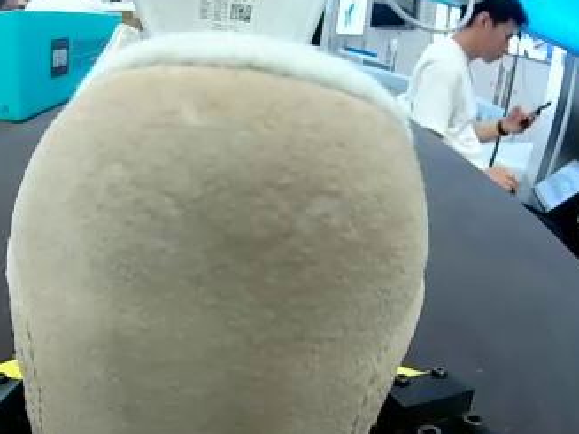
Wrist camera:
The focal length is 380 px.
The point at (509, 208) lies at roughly 40.5cm from the camera.
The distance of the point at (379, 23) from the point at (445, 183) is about 559.2cm.
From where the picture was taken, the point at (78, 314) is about 4.5cm away.
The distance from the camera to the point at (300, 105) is 4.8cm.
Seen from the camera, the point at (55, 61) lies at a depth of 40.3cm.
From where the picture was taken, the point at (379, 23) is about 506.7cm away.
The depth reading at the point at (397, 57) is 484.5cm.
